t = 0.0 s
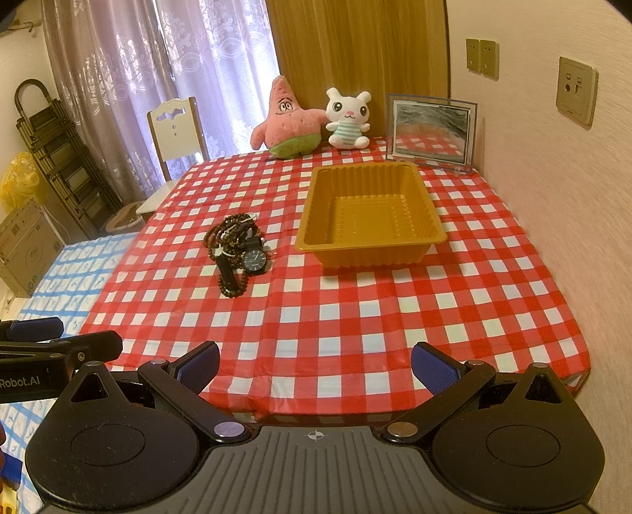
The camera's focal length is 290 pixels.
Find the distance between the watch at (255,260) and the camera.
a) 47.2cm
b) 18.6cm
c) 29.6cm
a
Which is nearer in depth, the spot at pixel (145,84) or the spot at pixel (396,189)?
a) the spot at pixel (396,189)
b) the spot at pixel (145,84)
a
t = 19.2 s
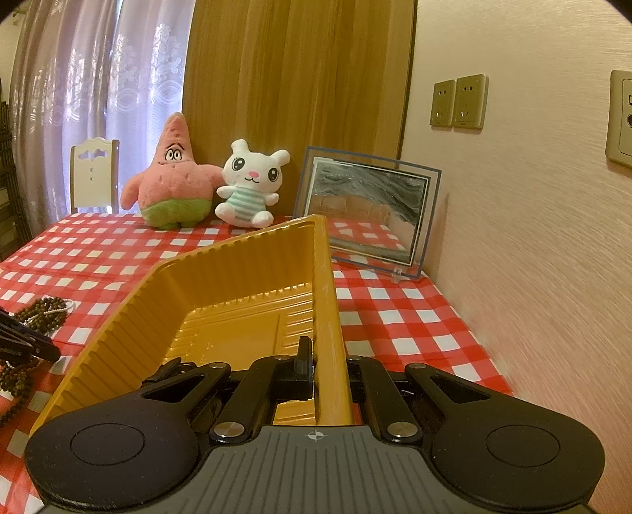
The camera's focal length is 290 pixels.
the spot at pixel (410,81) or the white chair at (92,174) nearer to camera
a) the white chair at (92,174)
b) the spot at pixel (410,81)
b
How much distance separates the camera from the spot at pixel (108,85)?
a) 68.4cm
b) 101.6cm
b
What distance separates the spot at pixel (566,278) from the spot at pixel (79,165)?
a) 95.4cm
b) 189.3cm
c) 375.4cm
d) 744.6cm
b
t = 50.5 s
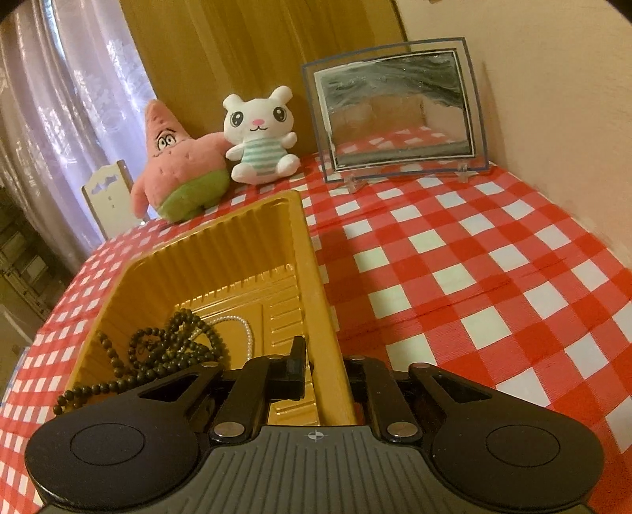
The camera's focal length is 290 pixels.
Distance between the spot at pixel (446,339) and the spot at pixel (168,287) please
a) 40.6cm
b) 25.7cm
b
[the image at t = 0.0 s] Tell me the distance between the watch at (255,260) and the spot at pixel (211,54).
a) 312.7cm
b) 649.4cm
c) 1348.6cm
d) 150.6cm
d
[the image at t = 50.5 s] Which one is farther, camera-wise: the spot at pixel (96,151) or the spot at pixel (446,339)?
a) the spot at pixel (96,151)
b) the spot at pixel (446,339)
a
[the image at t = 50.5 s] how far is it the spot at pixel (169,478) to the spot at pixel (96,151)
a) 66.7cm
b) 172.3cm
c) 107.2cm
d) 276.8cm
b
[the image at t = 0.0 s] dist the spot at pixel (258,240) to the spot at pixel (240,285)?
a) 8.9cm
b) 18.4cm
a
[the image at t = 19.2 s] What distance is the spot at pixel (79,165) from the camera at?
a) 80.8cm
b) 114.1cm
b
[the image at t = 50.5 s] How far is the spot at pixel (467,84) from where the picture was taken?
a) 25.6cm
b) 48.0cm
a
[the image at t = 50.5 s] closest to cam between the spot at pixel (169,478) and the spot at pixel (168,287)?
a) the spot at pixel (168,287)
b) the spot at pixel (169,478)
b
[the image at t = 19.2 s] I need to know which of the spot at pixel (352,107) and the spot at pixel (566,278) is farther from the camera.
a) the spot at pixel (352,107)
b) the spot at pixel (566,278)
a
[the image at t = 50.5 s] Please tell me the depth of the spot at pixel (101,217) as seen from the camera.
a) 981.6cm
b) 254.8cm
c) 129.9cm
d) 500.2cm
c
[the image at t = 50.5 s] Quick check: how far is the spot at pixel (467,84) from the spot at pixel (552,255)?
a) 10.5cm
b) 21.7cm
b
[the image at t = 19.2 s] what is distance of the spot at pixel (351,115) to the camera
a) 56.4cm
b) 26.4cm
a
